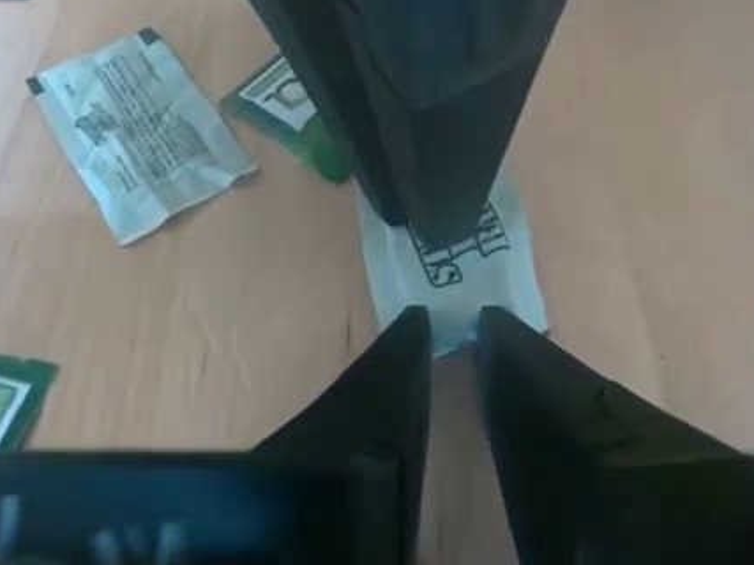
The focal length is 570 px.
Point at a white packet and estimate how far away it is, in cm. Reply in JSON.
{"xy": [152, 150], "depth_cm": 13.5}
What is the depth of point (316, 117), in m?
0.135
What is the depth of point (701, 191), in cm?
12.5
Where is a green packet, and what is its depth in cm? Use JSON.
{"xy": [271, 103], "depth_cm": 13.8}
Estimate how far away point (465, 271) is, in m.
0.116
